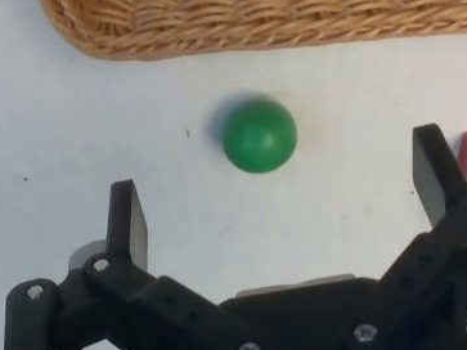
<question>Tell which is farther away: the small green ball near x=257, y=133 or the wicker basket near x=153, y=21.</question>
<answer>the small green ball</answer>
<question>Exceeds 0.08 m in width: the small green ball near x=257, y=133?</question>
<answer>no</answer>
